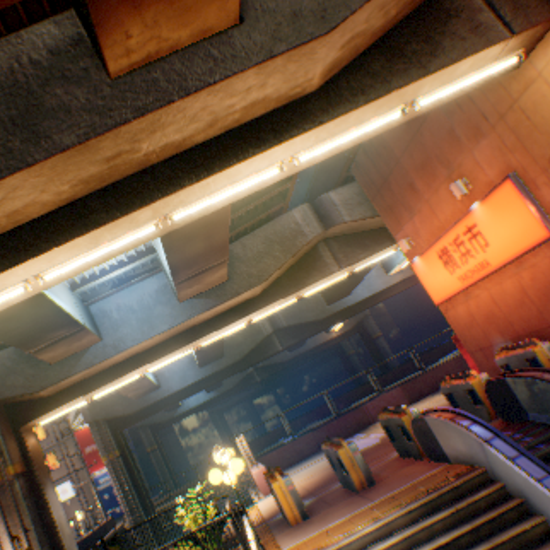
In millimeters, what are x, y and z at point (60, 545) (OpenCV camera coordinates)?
(-7972, 10005, 19392)

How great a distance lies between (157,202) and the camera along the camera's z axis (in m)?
8.68

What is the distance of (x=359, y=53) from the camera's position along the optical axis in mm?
9704

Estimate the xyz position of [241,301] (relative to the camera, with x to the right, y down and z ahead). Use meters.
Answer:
(-1.50, 1.06, 22.53)

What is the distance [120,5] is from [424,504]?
9501 millimetres

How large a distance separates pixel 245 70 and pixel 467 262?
1051cm

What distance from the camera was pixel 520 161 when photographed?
12.9m

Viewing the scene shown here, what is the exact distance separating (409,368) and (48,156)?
47576 millimetres

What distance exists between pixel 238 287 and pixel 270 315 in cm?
2265

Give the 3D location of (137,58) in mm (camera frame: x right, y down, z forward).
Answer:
(-1998, -3114, 7571)

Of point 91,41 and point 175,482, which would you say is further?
point 175,482

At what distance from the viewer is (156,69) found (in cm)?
767

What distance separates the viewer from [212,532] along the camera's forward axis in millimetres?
10120

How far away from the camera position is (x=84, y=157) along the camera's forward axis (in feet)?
24.8

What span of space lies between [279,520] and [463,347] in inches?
341

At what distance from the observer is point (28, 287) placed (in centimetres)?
873

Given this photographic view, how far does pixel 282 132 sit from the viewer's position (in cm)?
918

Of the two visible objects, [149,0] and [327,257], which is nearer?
[149,0]

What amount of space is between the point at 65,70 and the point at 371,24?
491 centimetres

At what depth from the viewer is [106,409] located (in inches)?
1588

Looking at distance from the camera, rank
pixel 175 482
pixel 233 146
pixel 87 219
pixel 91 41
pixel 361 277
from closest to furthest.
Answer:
1. pixel 91 41
2. pixel 87 219
3. pixel 233 146
4. pixel 361 277
5. pixel 175 482

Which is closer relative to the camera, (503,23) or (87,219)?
(87,219)

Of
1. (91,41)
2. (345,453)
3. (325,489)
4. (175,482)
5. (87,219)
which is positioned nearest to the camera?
(91,41)
